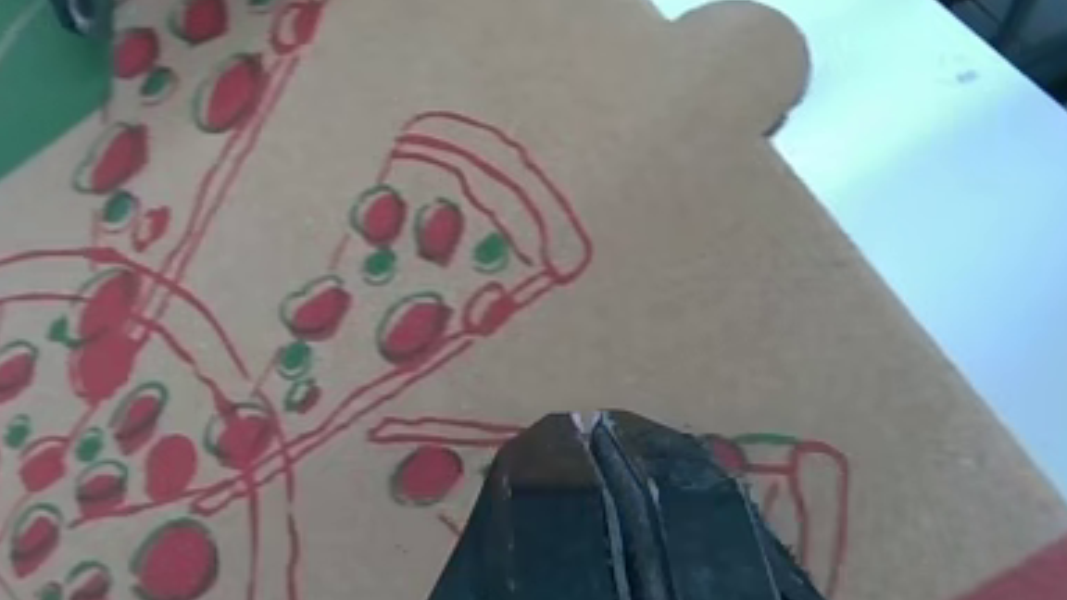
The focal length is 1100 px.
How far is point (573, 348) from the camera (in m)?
0.114
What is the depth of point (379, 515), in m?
0.115
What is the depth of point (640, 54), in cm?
12.7
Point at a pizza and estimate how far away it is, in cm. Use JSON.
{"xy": [465, 234], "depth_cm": 12.6}
